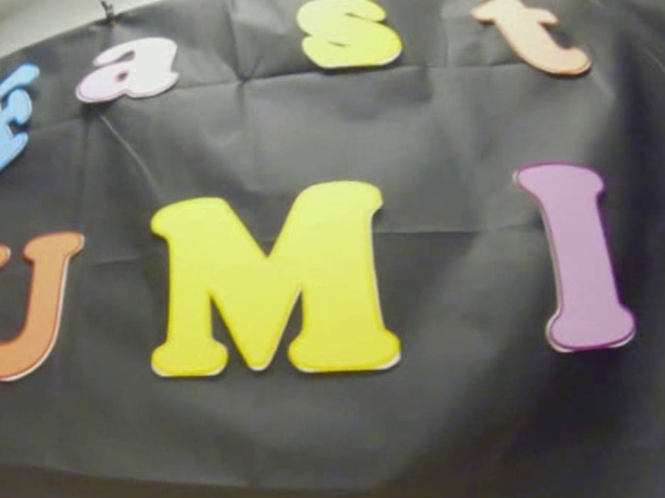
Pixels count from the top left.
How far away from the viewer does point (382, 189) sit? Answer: About 738 mm.
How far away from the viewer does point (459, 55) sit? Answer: About 850 mm.
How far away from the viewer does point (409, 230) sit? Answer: About 699 mm.
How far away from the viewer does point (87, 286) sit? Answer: About 718 mm.
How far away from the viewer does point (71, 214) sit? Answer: About 794 mm.
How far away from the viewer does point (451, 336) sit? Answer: About 621 mm.
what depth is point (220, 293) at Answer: About 691 mm.
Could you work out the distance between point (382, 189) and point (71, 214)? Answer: About 561 mm.
